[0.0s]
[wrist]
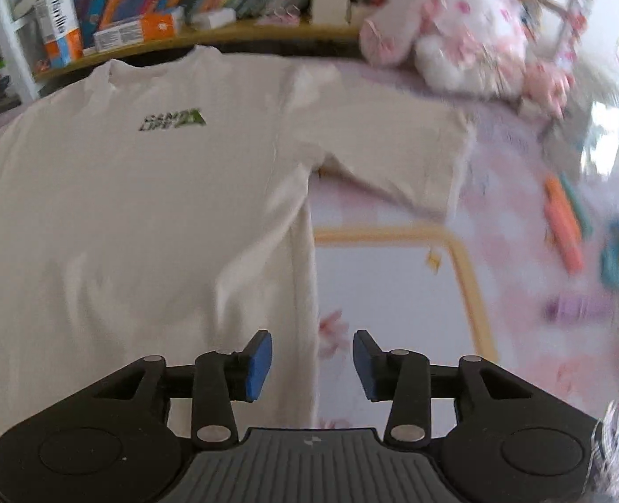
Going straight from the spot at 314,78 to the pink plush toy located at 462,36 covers 7.5 inches.
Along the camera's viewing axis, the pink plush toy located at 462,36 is 11.8 inches out.
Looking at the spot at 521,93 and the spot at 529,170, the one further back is the spot at 521,93.
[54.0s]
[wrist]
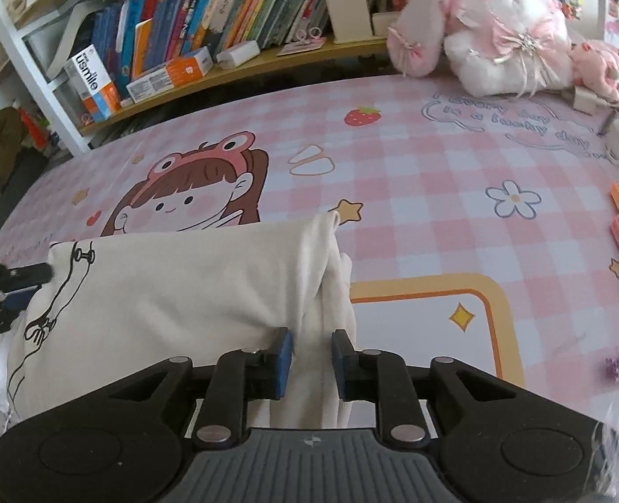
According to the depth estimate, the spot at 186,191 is 12.2 inches from the camera.
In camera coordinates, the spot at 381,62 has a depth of 16.3 inches.
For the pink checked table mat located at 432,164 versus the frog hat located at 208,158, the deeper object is the frog hat.
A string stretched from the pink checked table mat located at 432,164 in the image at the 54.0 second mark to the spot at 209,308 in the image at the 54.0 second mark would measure 7.8 inches.
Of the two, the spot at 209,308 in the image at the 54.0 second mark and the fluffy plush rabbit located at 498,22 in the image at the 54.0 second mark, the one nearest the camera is the spot at 209,308 in the image at the 54.0 second mark.
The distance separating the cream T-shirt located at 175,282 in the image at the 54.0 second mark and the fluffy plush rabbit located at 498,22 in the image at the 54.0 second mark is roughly 14.4 inches.
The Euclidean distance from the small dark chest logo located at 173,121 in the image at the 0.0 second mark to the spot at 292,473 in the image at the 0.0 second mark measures 13.4 inches.
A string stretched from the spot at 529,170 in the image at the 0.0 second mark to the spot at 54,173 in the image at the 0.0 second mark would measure 19.7 inches.
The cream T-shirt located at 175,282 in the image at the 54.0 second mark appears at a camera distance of 6.4 inches.
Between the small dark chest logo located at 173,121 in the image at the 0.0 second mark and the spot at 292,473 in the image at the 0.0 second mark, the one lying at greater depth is the small dark chest logo located at 173,121 in the image at the 0.0 second mark.
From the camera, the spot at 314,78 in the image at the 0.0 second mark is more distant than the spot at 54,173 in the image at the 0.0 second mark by 3.3 inches.
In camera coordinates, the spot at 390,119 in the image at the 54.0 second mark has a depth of 11.8 inches.
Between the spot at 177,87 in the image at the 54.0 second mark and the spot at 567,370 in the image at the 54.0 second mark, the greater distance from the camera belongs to the spot at 177,87 in the image at the 54.0 second mark.
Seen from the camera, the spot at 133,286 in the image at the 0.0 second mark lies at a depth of 7.7 inches.
